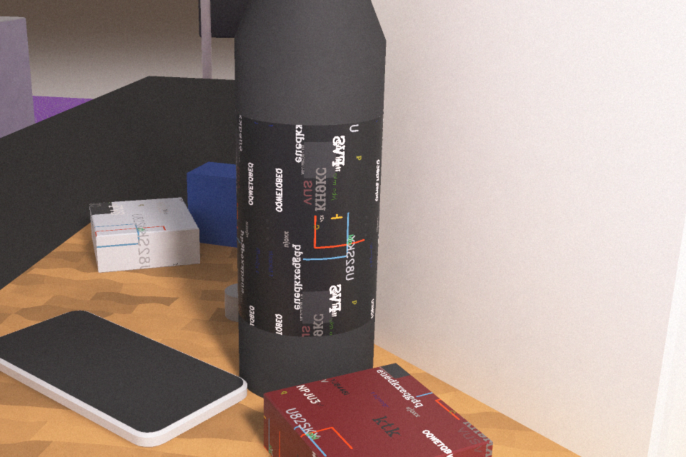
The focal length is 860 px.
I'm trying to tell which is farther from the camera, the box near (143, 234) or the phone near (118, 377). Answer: the box
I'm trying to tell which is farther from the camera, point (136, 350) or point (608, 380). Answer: point (136, 350)
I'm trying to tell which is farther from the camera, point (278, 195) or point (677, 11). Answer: point (278, 195)
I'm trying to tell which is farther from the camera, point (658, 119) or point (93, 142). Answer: point (93, 142)
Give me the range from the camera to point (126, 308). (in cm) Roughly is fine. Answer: 57 centimetres
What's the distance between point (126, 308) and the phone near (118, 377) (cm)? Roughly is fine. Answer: 11 centimetres
